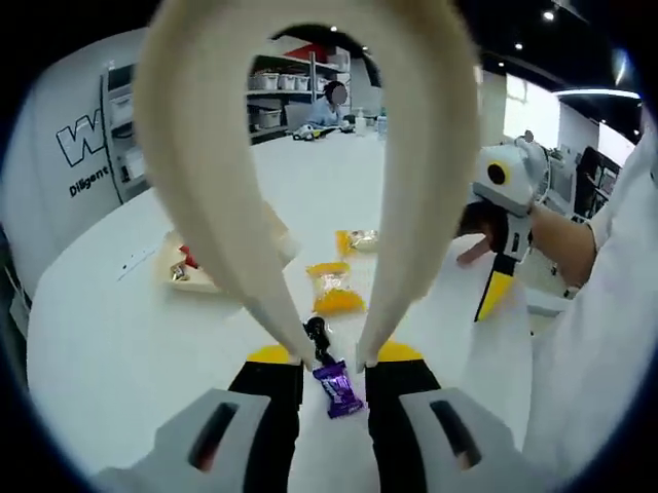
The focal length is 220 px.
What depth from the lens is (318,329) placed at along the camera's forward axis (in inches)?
7.31

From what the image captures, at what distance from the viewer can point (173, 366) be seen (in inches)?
5.69

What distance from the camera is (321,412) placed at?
129 millimetres

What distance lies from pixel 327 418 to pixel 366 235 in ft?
0.741

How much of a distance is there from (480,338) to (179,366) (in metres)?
0.301

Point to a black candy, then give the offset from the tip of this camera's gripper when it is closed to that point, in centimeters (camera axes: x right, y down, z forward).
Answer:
(316, 332), offset (-1.3, 2.6, 5.8)

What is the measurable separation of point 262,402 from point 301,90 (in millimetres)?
3463

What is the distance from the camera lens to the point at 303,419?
0.124 metres

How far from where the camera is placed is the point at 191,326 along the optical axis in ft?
0.614

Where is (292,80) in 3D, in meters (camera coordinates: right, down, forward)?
(-0.578, -2.333, 2.360)

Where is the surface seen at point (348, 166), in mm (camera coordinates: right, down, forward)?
(43, -240, 624)

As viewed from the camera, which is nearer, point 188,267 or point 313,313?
point 313,313

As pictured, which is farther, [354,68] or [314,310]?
[354,68]

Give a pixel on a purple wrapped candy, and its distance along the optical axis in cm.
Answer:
(337, 388), 14.0 cm

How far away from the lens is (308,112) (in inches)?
85.49

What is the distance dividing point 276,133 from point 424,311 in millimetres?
2914

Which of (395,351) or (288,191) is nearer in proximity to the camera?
(395,351)

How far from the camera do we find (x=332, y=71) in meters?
3.079

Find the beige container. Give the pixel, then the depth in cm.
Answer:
(175,275), 23.4 cm

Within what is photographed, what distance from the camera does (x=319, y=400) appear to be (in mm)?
138
